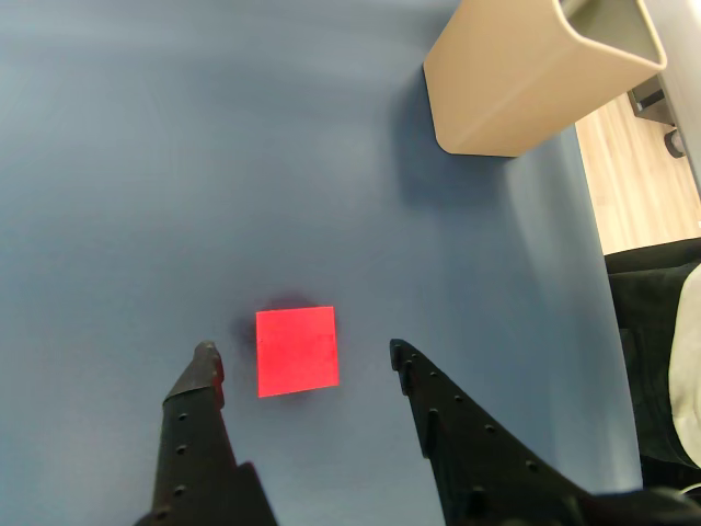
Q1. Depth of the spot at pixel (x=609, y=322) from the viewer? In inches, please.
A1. Roughly 11 inches.

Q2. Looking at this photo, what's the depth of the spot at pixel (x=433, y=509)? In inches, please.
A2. Roughly 8 inches.

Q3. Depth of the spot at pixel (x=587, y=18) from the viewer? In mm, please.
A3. Roughly 224 millimeters.

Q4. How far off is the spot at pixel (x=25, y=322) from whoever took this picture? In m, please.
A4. Roughly 0.16 meters.

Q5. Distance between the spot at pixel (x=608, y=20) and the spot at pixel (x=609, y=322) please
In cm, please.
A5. Roughly 19 centimeters.

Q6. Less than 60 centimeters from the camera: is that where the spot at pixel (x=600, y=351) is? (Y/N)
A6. Y.

